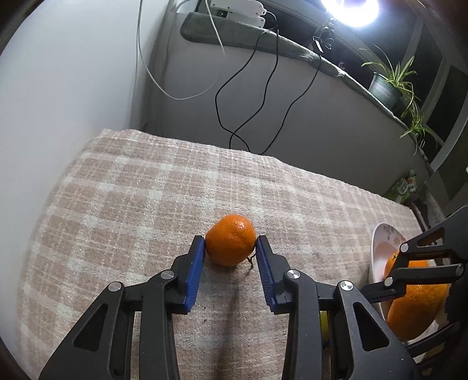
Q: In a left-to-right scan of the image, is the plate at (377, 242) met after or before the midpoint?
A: after
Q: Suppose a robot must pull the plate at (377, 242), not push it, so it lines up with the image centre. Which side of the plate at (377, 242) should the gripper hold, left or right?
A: left
